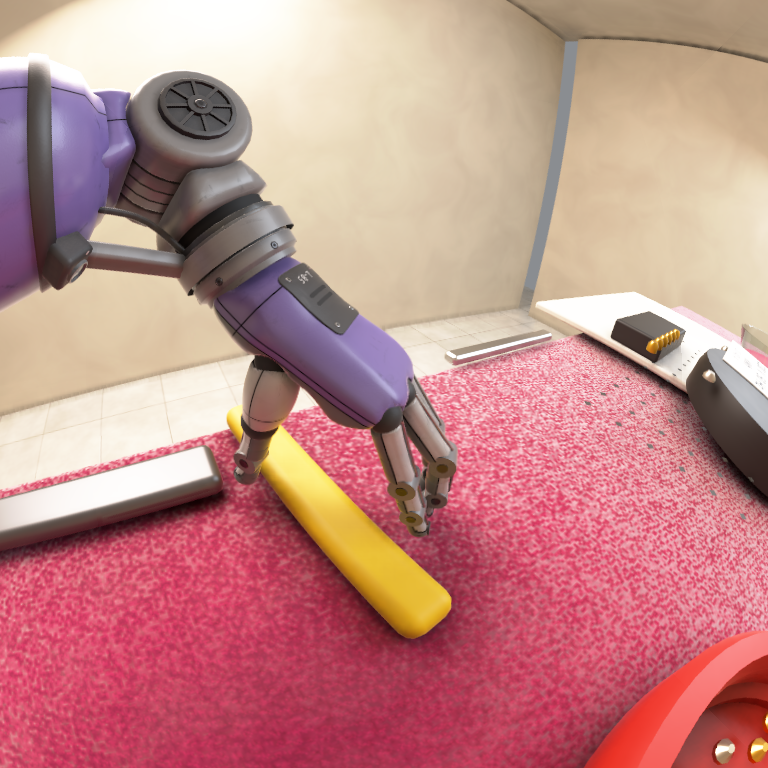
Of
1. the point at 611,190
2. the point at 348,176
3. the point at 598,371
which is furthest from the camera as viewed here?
the point at 611,190

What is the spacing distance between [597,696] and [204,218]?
12.60 inches

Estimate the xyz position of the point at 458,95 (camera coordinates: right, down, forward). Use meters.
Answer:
(0.451, -1.745, 1.803)

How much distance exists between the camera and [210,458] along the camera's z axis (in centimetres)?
25.0

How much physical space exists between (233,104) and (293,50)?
1815 mm

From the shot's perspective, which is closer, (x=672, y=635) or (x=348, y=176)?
(x=672, y=635)

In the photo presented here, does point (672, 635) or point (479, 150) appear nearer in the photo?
point (672, 635)

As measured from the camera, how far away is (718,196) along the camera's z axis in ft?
4.887

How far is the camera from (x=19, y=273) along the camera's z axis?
90 mm

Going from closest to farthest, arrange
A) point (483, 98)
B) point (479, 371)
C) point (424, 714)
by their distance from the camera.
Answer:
1. point (424, 714)
2. point (479, 371)
3. point (483, 98)

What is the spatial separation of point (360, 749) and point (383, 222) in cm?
220.0

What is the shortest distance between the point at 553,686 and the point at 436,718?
2.68 inches

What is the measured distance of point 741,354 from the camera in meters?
0.426

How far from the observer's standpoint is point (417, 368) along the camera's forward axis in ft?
6.718

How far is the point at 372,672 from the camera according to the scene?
15.5 centimetres

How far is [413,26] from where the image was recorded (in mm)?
1415

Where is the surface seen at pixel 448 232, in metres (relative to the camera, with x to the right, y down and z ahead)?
(0.422, -0.991, 2.326)

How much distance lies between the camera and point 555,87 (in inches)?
83.31

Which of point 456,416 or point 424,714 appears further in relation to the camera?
point 456,416

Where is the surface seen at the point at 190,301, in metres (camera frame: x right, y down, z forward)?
(-0.936, -0.399, 1.643)

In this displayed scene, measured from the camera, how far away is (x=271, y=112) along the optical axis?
137.6 cm

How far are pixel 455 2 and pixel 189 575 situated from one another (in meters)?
2.726

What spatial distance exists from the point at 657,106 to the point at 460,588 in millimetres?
2999
